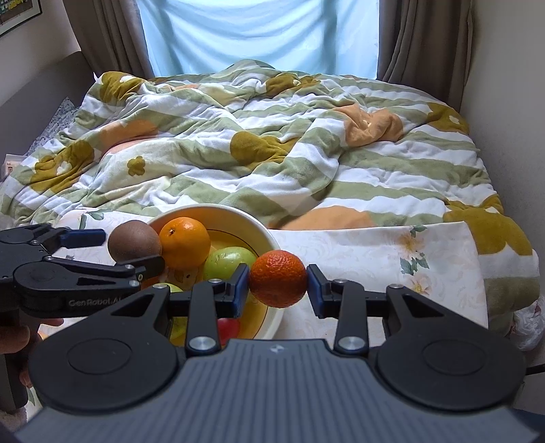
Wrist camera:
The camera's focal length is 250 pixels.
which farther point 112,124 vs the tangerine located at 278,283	point 112,124
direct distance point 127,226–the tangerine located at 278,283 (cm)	17.3
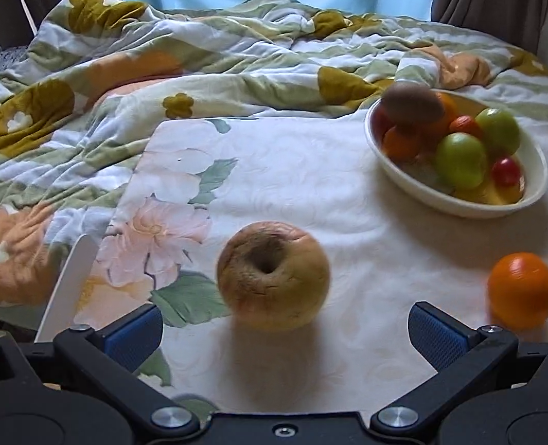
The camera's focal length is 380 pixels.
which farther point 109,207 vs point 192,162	point 109,207
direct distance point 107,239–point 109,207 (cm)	30.3
